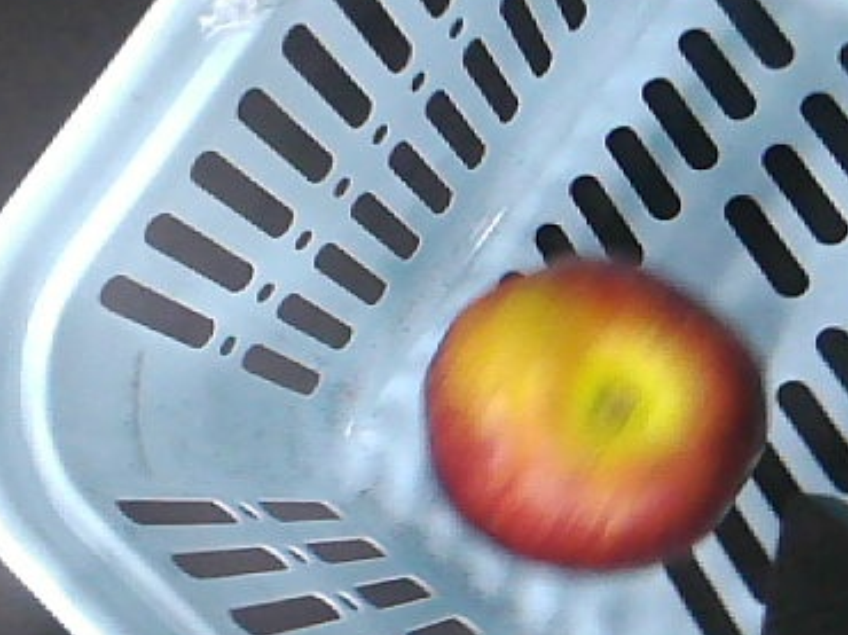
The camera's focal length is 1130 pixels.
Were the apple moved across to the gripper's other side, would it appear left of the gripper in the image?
yes
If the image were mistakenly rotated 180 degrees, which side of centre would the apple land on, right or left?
left
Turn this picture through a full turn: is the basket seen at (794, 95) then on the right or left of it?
right
